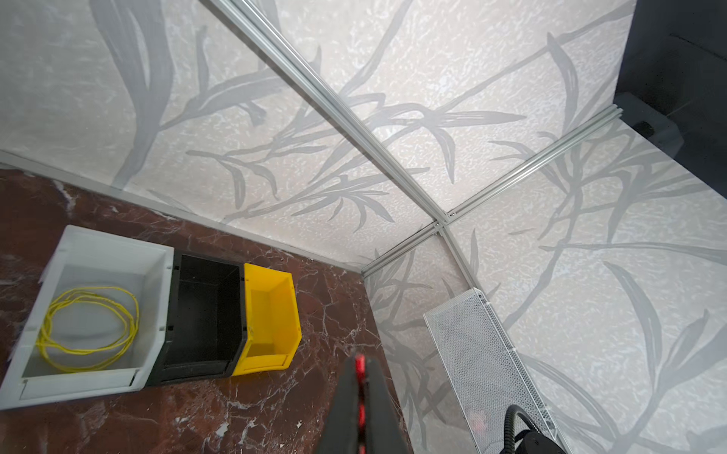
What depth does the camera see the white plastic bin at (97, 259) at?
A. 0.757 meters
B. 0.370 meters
B. 0.370 meters
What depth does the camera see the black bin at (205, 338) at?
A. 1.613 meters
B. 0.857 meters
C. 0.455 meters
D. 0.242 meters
C. 0.455 meters
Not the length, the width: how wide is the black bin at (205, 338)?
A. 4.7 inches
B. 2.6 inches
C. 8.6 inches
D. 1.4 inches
A. 4.7 inches
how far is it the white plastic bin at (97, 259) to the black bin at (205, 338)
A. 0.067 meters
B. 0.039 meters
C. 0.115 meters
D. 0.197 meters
D. 0.197 meters
